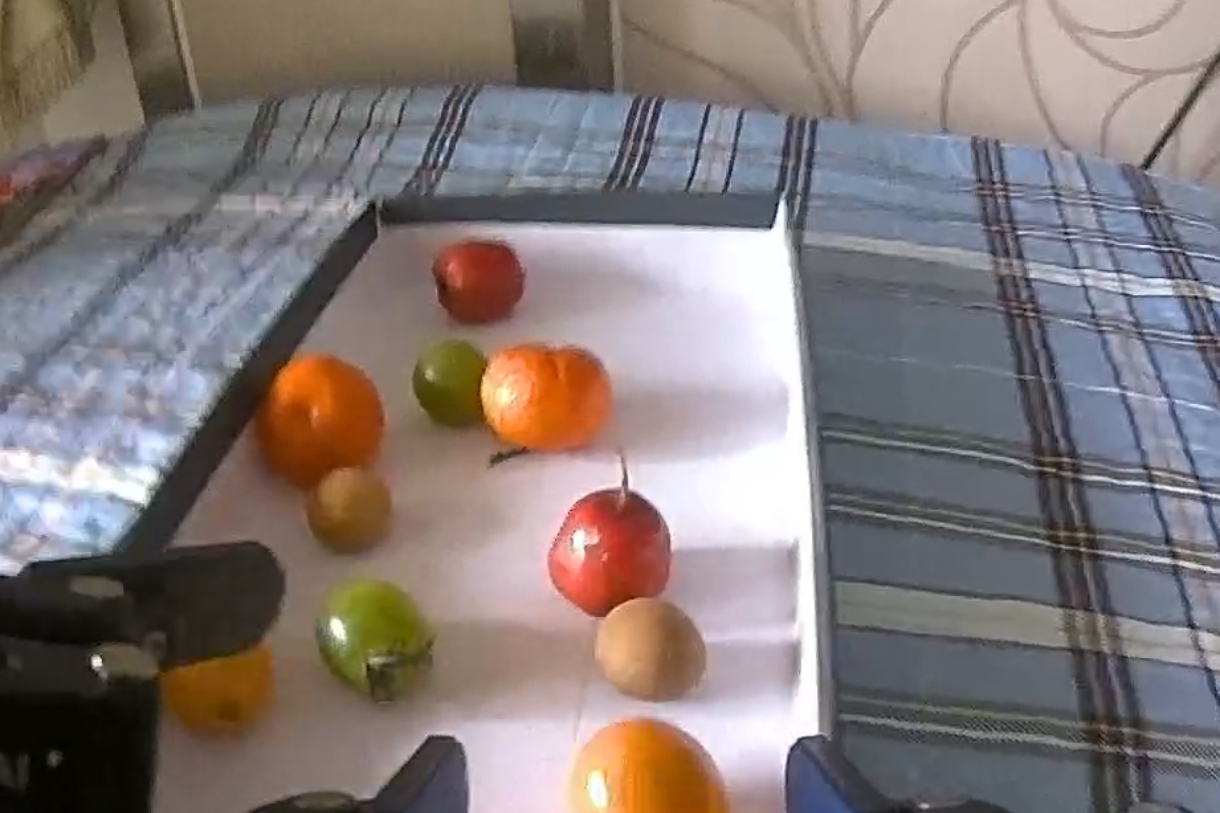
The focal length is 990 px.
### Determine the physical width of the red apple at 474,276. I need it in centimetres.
3.4

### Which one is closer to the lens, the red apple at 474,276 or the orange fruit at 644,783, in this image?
orange fruit

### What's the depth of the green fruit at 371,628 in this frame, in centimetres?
22.8

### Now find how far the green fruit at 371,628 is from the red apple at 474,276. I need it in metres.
0.180

